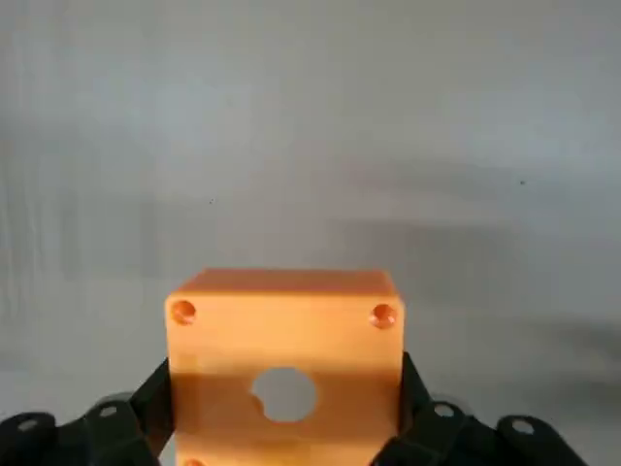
closest to lens, the point at [553, 434] or the point at [433, 76]: The point at [553, 434]
